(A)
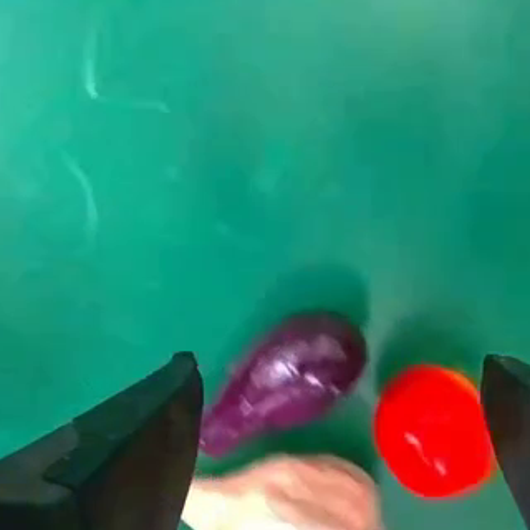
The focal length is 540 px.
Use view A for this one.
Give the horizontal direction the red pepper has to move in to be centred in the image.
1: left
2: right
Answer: 1: left
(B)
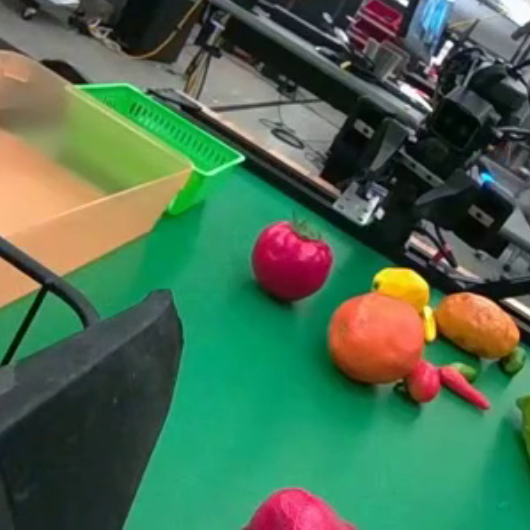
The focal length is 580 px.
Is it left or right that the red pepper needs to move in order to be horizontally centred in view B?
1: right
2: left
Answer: 2: left
